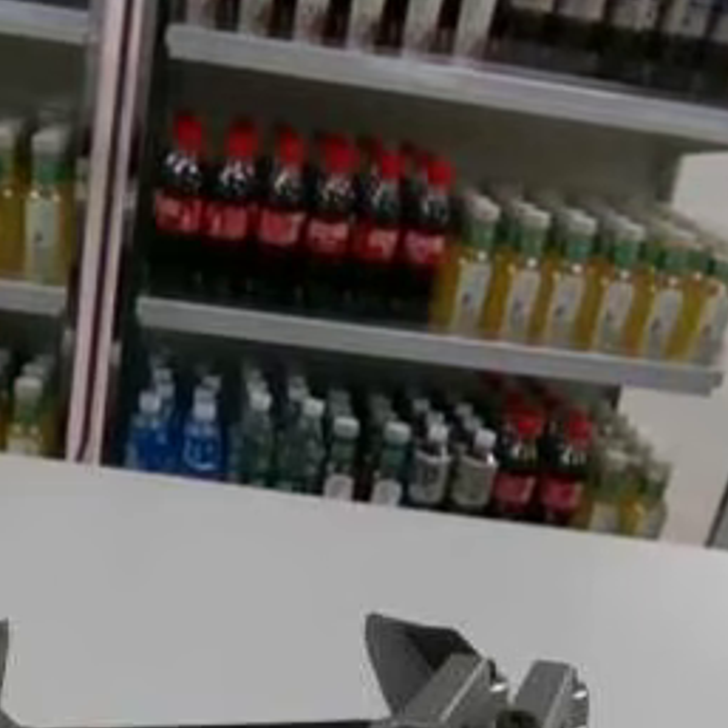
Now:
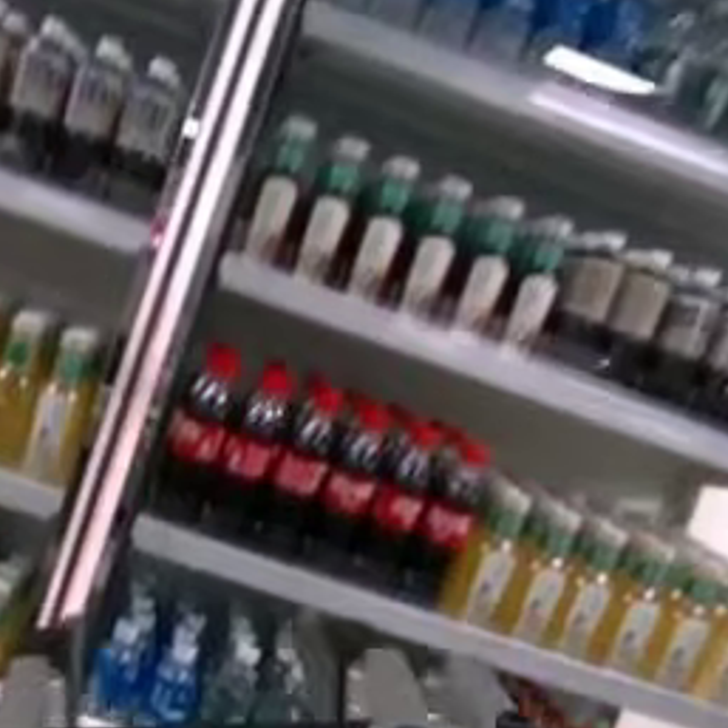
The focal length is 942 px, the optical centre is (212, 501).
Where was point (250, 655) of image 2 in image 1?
[264, 402]
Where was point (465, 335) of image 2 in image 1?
[415, 56]
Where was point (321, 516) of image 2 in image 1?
[305, 263]
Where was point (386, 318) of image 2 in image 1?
[334, 56]
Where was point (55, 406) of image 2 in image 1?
[41, 210]
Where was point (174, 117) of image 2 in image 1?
out of view
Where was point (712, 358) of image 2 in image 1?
[664, 26]
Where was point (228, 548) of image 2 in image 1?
[224, 310]
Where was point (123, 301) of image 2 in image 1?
[81, 93]
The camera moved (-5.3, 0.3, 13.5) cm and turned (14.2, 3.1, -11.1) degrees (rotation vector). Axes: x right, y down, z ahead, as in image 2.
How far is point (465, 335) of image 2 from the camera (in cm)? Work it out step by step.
Same point in image 1: (415, 56)
Lens distortion: small
Corrected for the turn = (415, 56) rotated by (-14.2, -3.1, 11.1) degrees = (403, 356)
Parallax in x = 403 - 465 = -62 px
Pixels from centre = 403 - 212 = 191 px
Depth = (focal length · move right - pixels from centre · move ahead) / parallax = (942 · (-5.3) - 191 · 13.5) / (-62) = (-4992.6 - 2578.5) / (-62) = -7571.1 / (-62) = 122.1 cm
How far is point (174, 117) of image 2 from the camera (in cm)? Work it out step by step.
Same point in image 1: out of view, so can't triangulate
Depth ≈ 120.2 cm
